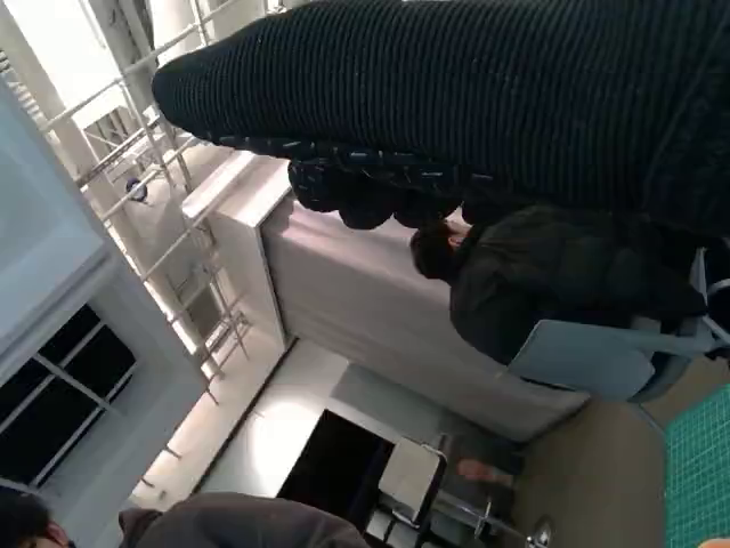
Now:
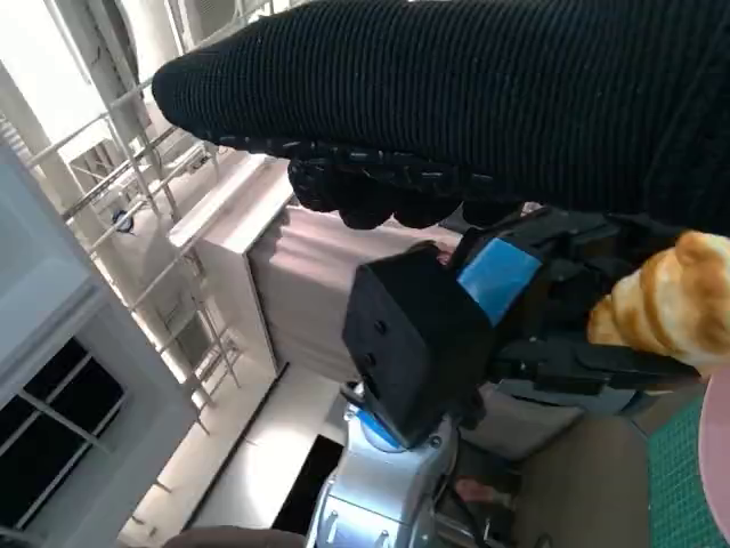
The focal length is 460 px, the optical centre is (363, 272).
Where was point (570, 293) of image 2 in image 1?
moved
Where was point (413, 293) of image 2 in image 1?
moved
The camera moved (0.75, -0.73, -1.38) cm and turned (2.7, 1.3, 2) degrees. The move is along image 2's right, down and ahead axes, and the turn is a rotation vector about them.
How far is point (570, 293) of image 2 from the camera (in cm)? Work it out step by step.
In image 1: it moved, so can't triangulate
Depth by eye ≈ 18.1 cm
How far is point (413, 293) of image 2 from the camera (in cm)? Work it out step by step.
In image 1: it moved, so can't triangulate
Depth by eye ≈ 13.3 cm
